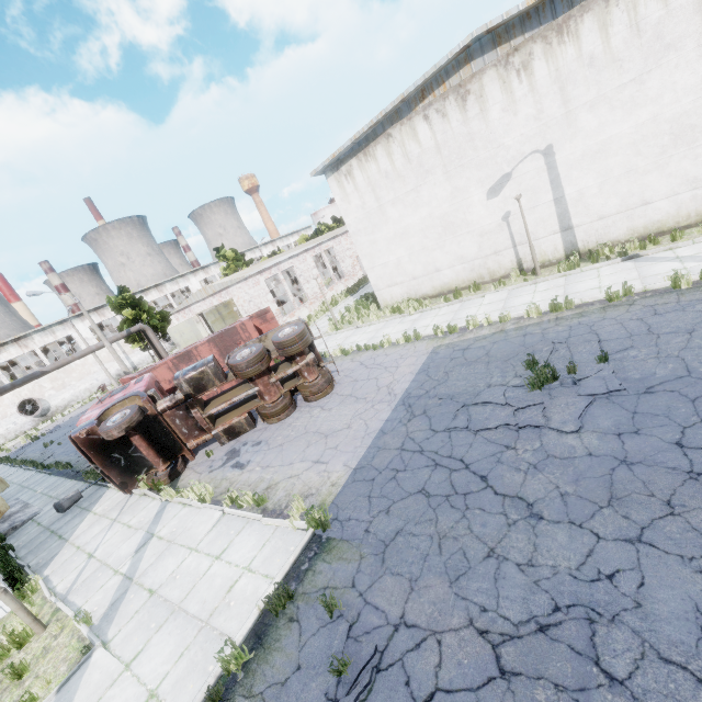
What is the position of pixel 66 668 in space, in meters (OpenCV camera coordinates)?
(-5.20, 5.81, 6.42)

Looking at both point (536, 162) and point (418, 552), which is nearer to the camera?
point (418, 552)

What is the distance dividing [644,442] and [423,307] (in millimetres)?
11829

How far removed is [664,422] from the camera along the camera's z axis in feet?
18.7

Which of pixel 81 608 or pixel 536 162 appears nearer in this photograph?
pixel 81 608

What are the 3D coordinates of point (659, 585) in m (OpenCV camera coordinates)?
(3.42, 2.59, 3.88)

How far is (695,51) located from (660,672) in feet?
51.4

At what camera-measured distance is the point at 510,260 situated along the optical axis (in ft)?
51.1

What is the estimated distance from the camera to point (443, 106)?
14055 mm

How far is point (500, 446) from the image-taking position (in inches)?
267

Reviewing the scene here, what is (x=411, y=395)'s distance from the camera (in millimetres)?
10062

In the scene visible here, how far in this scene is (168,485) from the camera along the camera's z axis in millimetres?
11586

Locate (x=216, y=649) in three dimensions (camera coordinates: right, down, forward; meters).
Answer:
(-2.09, 4.66, 5.47)

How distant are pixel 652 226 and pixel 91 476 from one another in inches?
966

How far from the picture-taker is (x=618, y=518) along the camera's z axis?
15.4ft

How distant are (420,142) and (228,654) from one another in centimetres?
1734

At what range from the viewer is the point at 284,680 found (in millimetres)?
4648

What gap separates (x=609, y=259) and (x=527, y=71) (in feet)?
23.9

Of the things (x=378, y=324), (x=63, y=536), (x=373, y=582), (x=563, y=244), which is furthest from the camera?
(x=378, y=324)

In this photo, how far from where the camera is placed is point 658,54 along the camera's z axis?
1076cm

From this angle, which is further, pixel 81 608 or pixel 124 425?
pixel 124 425

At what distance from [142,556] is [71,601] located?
64.9 inches

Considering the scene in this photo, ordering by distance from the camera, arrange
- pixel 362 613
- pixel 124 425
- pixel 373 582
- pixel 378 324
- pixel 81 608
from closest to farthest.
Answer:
pixel 362 613, pixel 373 582, pixel 81 608, pixel 124 425, pixel 378 324
